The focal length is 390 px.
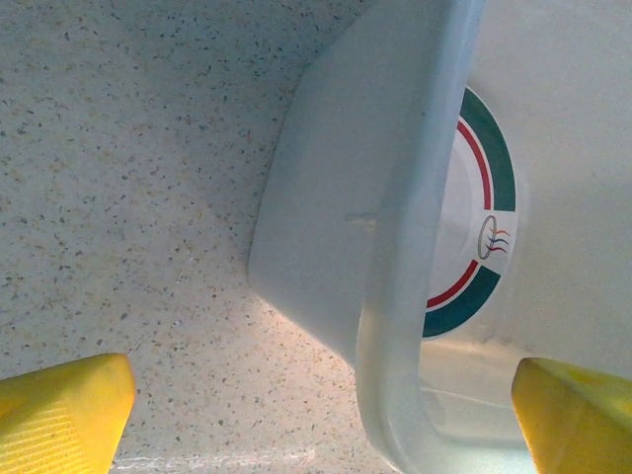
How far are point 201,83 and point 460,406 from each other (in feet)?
0.75

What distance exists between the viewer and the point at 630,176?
0.32 m

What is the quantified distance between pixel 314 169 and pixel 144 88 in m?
0.12

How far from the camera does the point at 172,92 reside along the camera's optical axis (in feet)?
0.77

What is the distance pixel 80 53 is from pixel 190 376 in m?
0.20

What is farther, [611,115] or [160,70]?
[611,115]

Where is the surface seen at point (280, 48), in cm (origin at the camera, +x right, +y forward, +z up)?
(-2.4, 26.6, 13.0)

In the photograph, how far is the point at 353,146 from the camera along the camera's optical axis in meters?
0.15

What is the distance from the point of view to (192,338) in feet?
0.80

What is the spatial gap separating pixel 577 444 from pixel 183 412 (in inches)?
9.03

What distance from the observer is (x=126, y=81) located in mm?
221

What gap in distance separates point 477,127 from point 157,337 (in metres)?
0.27

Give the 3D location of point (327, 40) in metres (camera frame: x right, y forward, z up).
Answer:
(0.008, 0.282, 0.144)

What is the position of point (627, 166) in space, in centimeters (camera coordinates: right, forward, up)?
(26.0, 31.7, 5.8)

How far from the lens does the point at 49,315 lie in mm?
207

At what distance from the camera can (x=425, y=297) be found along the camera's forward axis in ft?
0.32

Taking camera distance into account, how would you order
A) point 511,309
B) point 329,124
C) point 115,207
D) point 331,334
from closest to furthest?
point 331,334, point 329,124, point 115,207, point 511,309

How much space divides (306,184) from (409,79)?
0.09m

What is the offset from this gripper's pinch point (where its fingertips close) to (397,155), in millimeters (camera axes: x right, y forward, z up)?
(20, 9, 56)

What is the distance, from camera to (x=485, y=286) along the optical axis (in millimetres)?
289

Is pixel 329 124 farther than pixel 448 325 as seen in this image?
No

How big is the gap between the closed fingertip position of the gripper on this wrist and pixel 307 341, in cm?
19.6

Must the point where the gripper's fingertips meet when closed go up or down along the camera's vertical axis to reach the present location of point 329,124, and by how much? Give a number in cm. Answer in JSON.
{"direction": "up", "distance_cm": 8.8}

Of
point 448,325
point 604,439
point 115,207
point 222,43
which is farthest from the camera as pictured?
point 448,325

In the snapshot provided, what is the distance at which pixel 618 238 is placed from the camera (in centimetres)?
32.9

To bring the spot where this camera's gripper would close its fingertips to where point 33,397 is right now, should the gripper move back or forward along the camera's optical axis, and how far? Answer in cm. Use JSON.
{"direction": "back", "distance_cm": 2.4}
